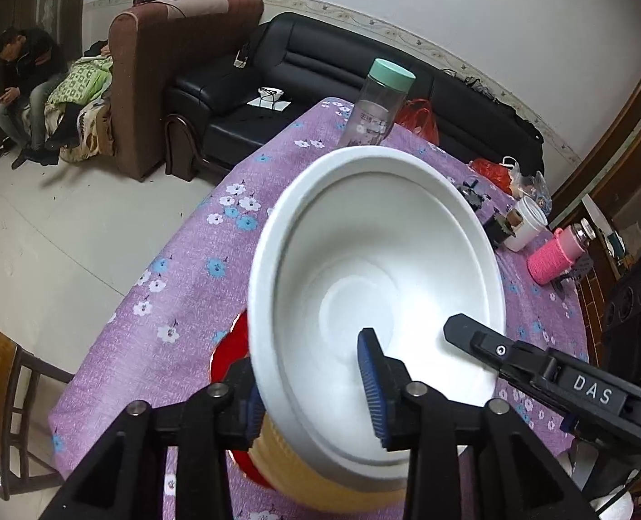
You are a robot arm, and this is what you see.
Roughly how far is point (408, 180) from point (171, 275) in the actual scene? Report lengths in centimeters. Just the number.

25.1

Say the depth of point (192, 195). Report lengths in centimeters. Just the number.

129.0

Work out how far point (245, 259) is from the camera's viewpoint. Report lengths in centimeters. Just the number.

31.3

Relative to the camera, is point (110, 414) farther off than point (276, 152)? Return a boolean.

False

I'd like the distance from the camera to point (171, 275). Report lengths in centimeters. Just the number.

26.8

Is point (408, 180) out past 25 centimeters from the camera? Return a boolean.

False

